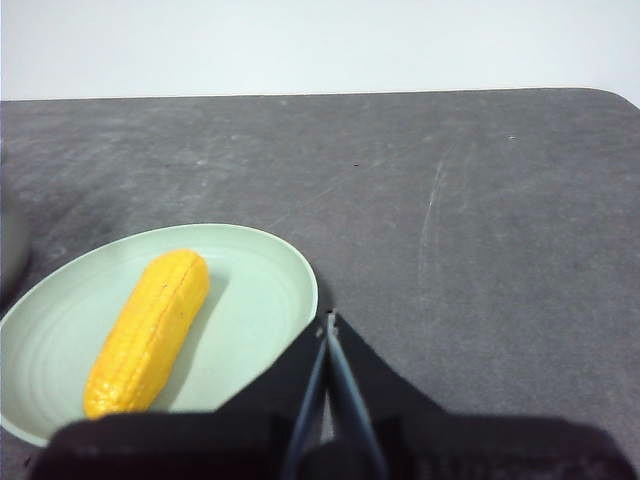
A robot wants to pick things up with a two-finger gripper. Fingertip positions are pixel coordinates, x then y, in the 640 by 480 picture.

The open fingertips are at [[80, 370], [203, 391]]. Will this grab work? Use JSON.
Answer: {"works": true}

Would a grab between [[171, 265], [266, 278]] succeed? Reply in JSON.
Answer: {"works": false, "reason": "slips"}

